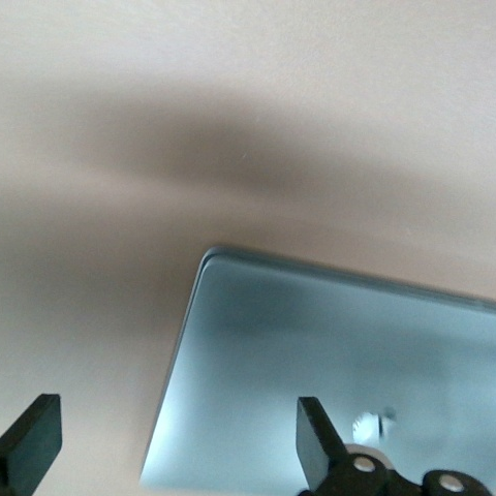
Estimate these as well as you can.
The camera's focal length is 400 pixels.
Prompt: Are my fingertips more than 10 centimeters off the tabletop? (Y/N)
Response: N

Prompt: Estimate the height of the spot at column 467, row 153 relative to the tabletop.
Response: 0.0 centimeters

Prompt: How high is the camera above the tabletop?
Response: 20.5 centimeters

